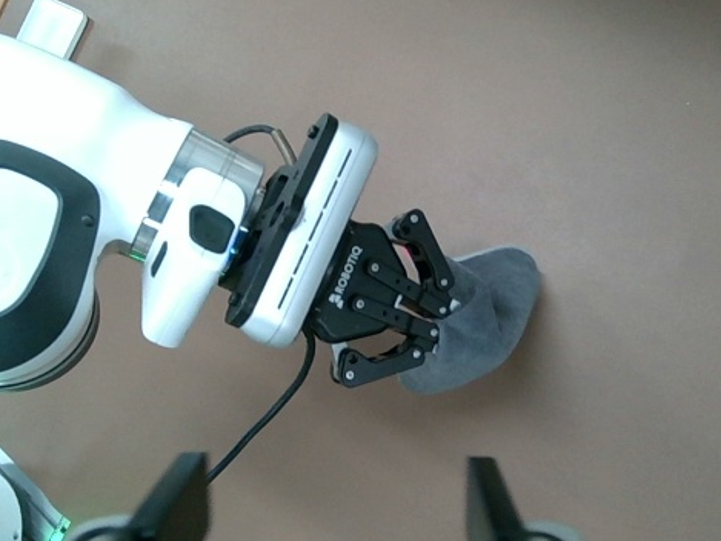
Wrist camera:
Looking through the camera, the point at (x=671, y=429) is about 53.1 cm away.
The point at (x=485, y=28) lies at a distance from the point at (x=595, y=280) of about 30.4 cm.
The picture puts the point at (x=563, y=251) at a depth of 58.8 cm.
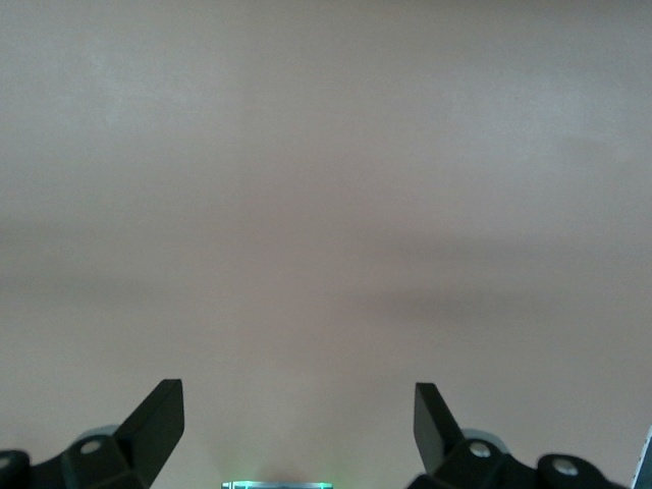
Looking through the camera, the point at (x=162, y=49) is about 52.0 cm away.
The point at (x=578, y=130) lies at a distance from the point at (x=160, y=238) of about 63.7 cm.
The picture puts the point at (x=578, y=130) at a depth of 57.7 cm.
